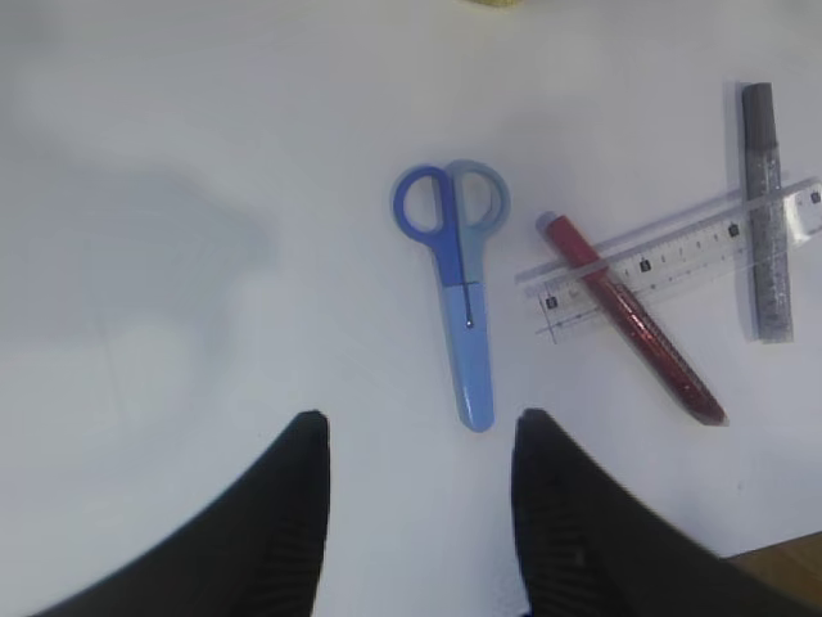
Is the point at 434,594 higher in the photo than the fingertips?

No.

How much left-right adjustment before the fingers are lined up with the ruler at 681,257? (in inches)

4.9 in to the right or so.

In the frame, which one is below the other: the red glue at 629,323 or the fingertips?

In the frame, the fingertips are below the red glue at 629,323.

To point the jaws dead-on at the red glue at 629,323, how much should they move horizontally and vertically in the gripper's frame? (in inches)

Move 3.9 in to the right and 1.9 in down.

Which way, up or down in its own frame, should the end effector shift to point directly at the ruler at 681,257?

In the gripper's own frame, the vertical direction toward the ruler at 681,257 is down.

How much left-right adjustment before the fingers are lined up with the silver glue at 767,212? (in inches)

6.7 in to the right or so.

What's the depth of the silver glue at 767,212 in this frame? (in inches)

Around 12.3 in.

